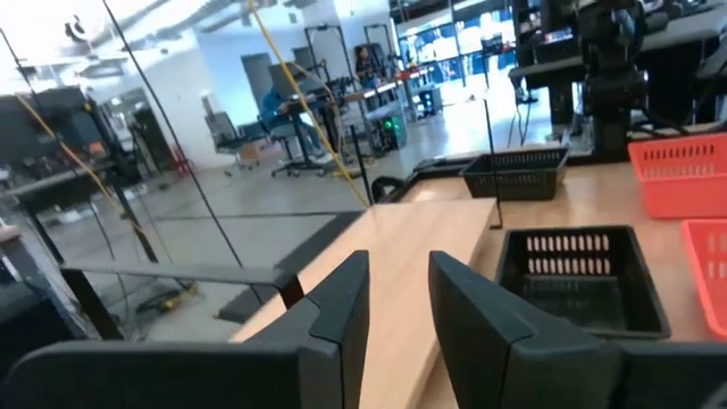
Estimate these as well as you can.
(1) Determine if the black basket near x=574, y=270 is positioned left of the end effector.
Solution: No
(2) tcp to the black basket near x=574, y=270 along the approach axis, how far
Answer in a sentence.
Solution: The fingertips would come level with the black basket near x=574, y=270 after a forward move of 24.5 cm.
